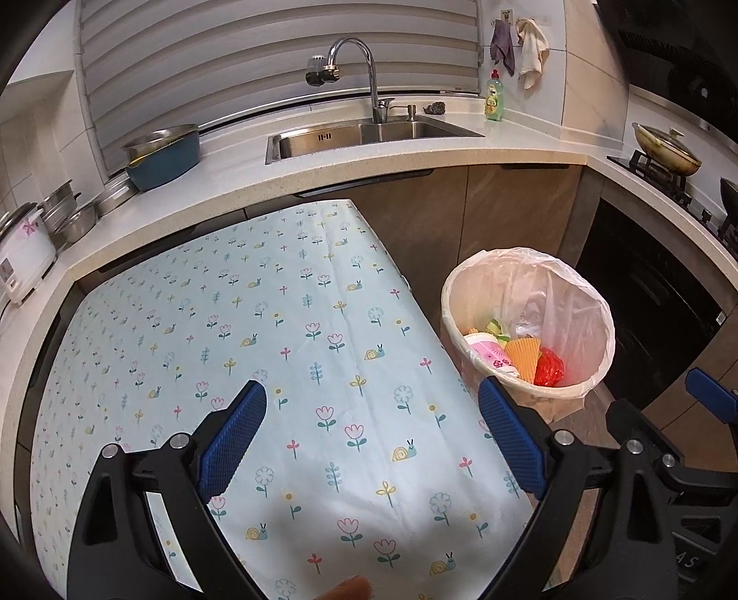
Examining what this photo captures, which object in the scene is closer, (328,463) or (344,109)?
(328,463)

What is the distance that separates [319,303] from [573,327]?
0.38 metres

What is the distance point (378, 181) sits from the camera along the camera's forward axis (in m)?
0.54

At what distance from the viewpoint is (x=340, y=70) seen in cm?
80.8

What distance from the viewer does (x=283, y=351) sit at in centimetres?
27.3

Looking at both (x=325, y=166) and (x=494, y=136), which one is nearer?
(x=325, y=166)

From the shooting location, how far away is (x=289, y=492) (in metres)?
0.17

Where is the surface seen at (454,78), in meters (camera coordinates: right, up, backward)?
(0.368, 0.965, -0.926)

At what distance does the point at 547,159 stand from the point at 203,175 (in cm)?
92.3

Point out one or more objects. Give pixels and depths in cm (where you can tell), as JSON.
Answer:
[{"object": "flowered tablecloth", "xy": [277, 323], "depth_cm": 30.1}, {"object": "blue pot", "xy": [162, 157], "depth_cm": 57.1}, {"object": "steel sink", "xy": [369, 134], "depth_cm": 88.7}, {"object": "rice cooker", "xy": [23, 259]}, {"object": "soap bottle", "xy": [494, 97], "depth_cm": 80.9}]

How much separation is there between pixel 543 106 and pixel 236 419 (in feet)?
3.90

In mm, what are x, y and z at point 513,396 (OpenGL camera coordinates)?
(150, -102, -259)

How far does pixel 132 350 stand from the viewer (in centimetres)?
28.6

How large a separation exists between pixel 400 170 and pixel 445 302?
1.102 ft

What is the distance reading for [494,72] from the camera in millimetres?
748

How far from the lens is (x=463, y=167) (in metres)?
0.58

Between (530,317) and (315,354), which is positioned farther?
(530,317)

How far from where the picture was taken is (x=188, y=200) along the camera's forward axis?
18.48 inches
